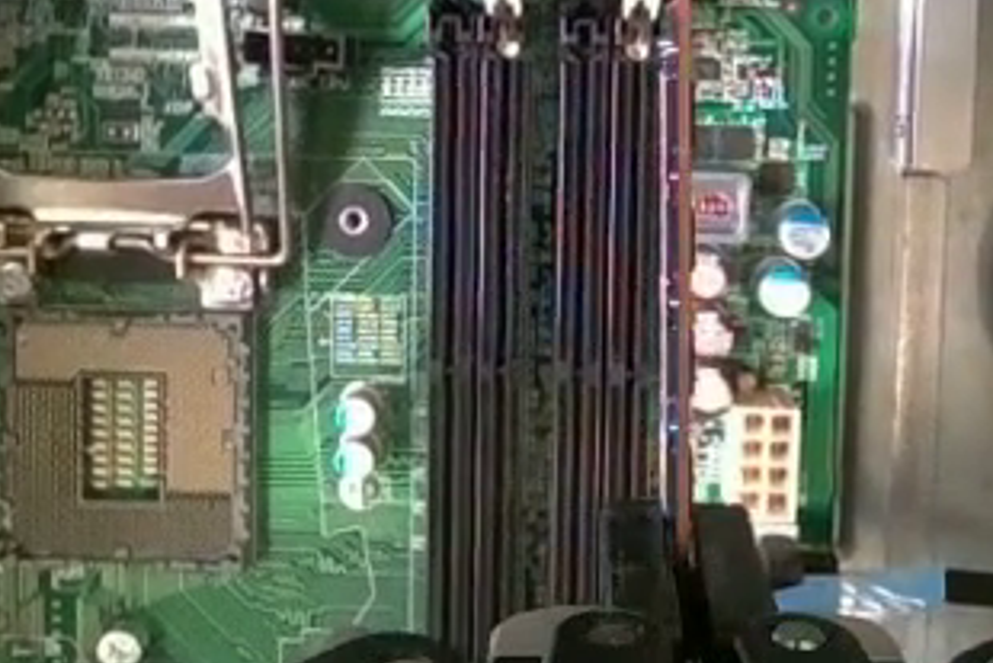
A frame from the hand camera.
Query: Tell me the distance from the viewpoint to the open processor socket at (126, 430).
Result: 21 cm
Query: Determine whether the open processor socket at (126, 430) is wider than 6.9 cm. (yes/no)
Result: No
